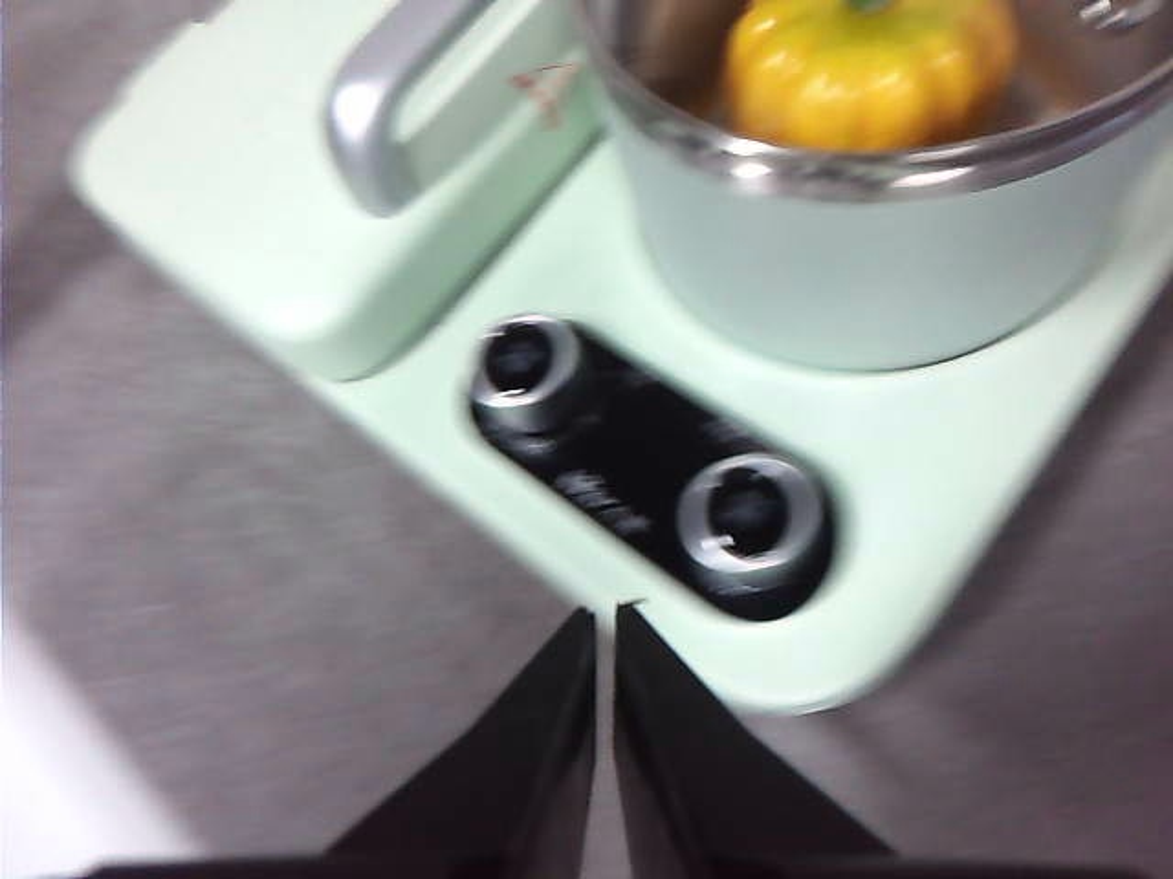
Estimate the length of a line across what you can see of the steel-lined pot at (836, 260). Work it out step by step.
Actual size ≈ 12.8 cm
Edge pixels: (631, 184), (1135, 184)
Size in pixels = 1135 − 631 = 504 px
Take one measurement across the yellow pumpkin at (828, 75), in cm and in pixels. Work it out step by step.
Actual size ≈ 8.3 cm
Edge pixels: (724, 75), (1010, 75)
Size in pixels = 1010 − 724 = 286 px
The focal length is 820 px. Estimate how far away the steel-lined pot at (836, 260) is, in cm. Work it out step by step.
Distance from the camera = focal length × actual size ÷ size in pixels = 820 × 12.8 ÷ 504 = 20.8 cm
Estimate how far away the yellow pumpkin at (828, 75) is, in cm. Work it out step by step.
Distance from the camera = focal length × actual size ÷ size in pixels = 820 × 8.3 ÷ 286 = 23.8 cm
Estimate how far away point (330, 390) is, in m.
0.291
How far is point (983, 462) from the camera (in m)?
0.229
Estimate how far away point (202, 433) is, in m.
0.364
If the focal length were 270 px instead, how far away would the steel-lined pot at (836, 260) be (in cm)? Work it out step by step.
Distance from the camera = focal length × actual size ÷ size in pixels = 270 × 12.8 ÷ 504 = 6.9 cm
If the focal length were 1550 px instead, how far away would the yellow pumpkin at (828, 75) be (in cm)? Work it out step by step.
Distance from the camera = focal length × actual size ÷ size in pixels = 1550 × 8.3 ÷ 286 = 45.0 cm
